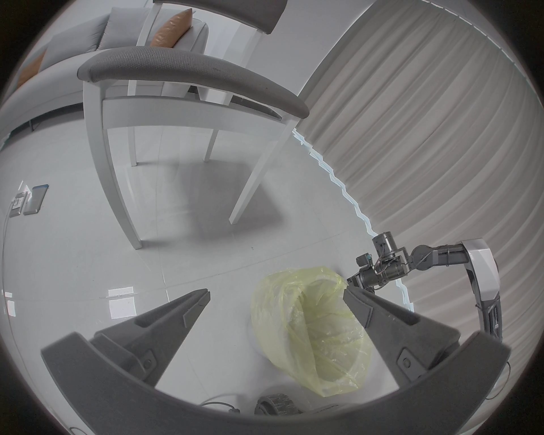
The distance from the camera to the spot at x=388, y=322 comes out to 4.5 cm.
Of the spot at x=344, y=272 and the spot at x=185, y=218, the one farther from the camera is the spot at x=344, y=272.
A string stretched from the spot at x=344, y=272 to the spot at x=388, y=322 would measure 78.4 cm.
In this image, the depth of the spot at x=317, y=89 is roughly 140.2 cm.
The spot at x=346, y=332 and the spot at x=378, y=179 sit about 131.7 cm from each other.
In this image, the depth of the spot at x=394, y=160 is roughly 99.0 cm.
